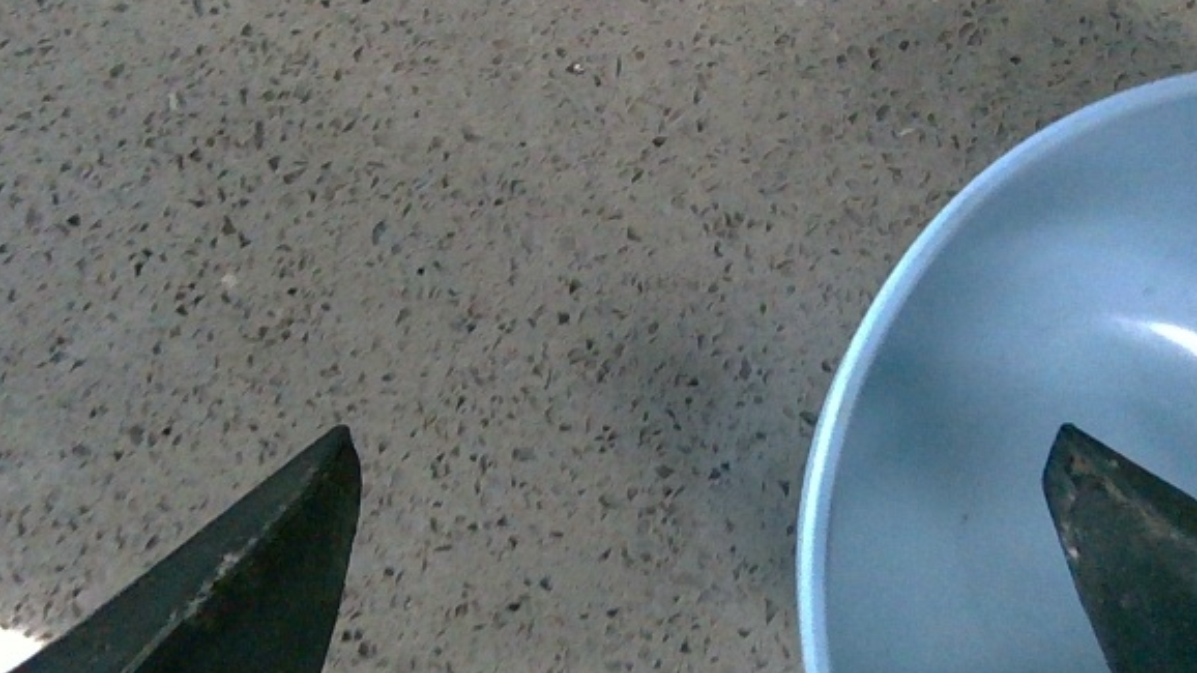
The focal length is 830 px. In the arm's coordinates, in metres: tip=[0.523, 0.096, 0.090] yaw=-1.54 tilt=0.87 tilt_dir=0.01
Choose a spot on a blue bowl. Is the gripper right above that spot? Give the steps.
Blue bowl: at (1096, 288)
Spot straight below the gripper: (655, 494)
Offset right in the picture ≈ 0.080 m
Offset up in the picture ≈ 0.037 m
Picture right, in the arm's axes = (cos(yaw), sin(yaw)) = (cos(-1.54), sin(-1.54)) = (0.031, -1.000)
Picture up, in the arm's axes = (-sin(yaw), cos(yaw)) = (1.000, 0.031)
Move = offset right × picture right + offset up × picture up = 0.080 × (0.031, -1.000) + 0.037 × (1.000, 0.031) = (0.039, -0.079) m
New position = tip + move = (0.523, 0.096) + (0.039, -0.079) = (0.562, 0.017) m
Distance to move = √(0.039² + (-0.079)²) = 0.088 m
Lined up (within 0.02 m)? 0.088 ≥ 0.02, so no
